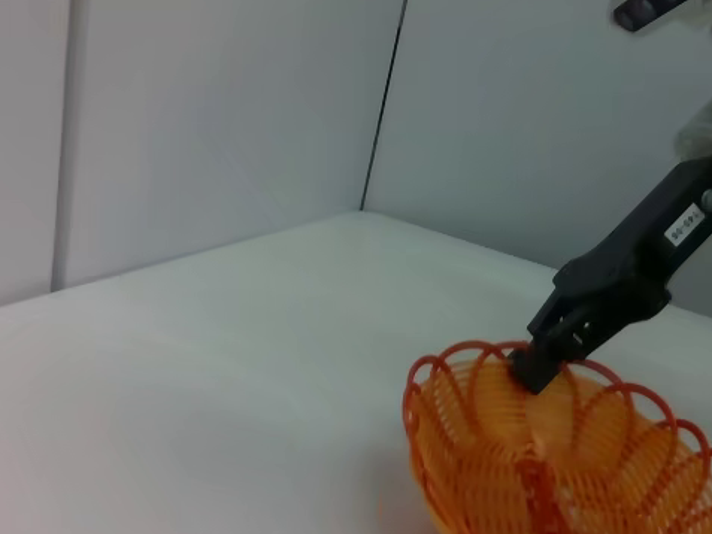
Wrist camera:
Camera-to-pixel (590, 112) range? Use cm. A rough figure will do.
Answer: Roughly 79 centimetres.
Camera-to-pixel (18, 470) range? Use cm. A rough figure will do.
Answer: Roughly 36 centimetres.
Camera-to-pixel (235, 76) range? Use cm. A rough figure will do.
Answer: Roughly 62 centimetres.
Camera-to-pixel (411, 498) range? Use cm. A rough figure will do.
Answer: Roughly 40 centimetres.
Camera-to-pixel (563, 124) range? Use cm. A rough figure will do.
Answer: Roughly 80 centimetres.
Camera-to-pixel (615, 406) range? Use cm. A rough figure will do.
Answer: Roughly 41 centimetres.
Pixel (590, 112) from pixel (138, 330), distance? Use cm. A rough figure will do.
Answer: Roughly 45 centimetres.
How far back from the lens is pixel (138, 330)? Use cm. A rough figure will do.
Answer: Roughly 51 centimetres.
